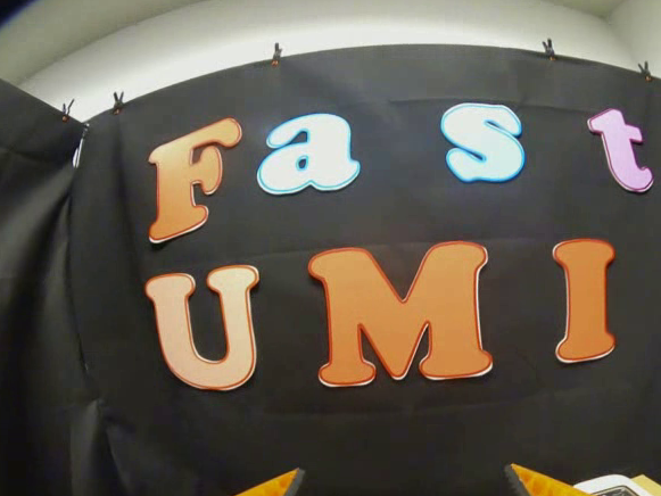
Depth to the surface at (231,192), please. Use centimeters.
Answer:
84.4 centimeters.
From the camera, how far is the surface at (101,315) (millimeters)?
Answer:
823 millimeters.
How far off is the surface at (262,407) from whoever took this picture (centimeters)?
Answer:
70.9 centimeters.
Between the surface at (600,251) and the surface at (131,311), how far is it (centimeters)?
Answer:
112.1 centimeters.
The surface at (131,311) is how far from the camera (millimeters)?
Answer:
823 millimeters.
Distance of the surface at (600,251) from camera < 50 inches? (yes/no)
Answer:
Yes.
